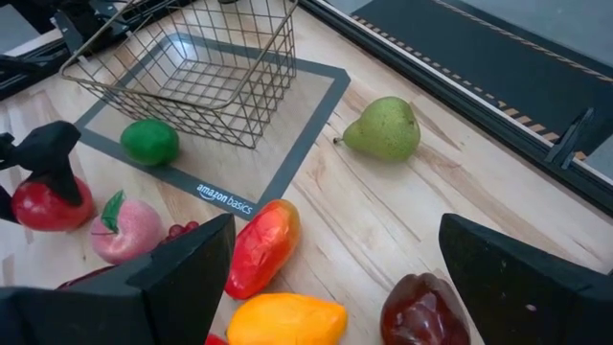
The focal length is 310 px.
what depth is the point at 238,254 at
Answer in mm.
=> 322 mm
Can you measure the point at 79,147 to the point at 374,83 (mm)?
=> 495 mm
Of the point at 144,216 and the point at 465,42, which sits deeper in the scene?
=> the point at 465,42
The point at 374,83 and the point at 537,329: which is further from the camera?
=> the point at 374,83
